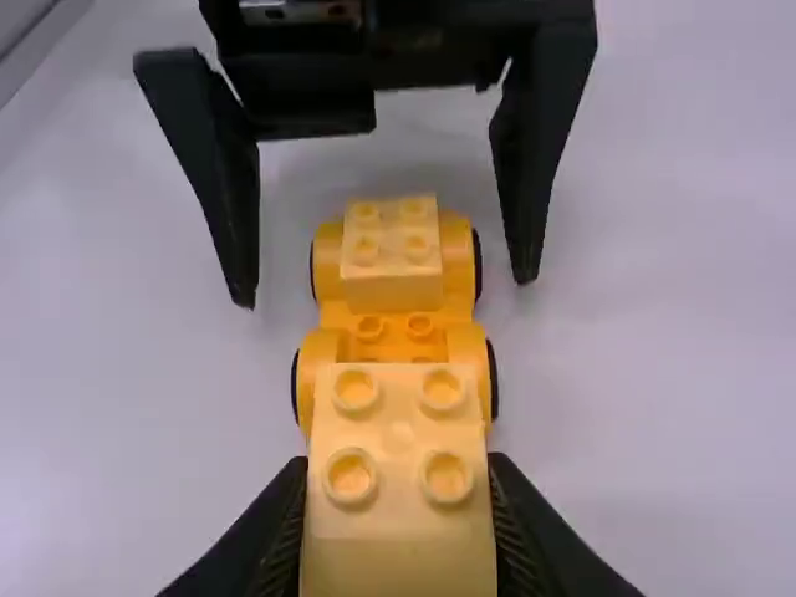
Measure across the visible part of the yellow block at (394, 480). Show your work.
Actual span ≈ 3.1 cm
Endpoints: (307, 480), (488, 480)
Apparent span = 488 - 307 = 181 px
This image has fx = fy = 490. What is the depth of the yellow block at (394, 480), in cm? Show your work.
Distance from the camera = focal length · actual span / apparent span = 490 · 3.1 / 181 = 8.4 cm
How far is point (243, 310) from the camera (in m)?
0.19
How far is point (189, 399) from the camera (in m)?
0.17
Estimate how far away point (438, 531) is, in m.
0.08
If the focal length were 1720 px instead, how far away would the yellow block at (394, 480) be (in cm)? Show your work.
Distance from the camera = focal length · actual span / apparent span = 1720 · 3.1 / 181 = 29.5 cm
